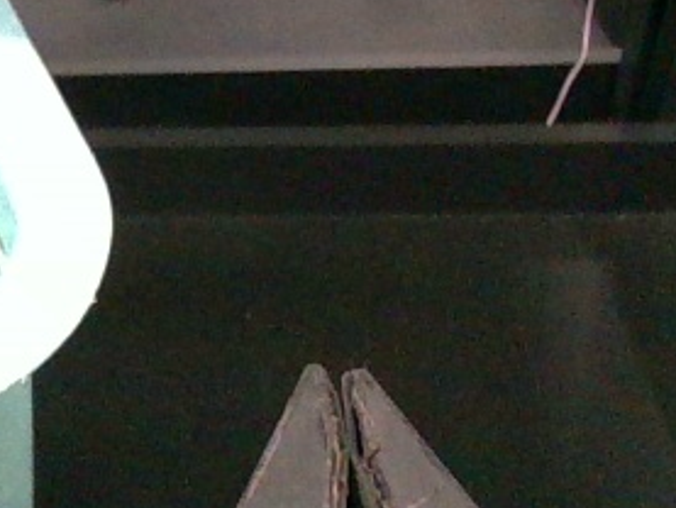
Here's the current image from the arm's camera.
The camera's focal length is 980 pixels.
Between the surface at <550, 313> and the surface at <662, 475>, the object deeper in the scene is the surface at <550, 313>.
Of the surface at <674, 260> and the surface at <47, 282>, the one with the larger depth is the surface at <674, 260>.
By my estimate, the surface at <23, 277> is 0.153 m from the camera.
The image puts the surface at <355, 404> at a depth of 0.093 m.
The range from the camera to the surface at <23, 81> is 0.178 m.
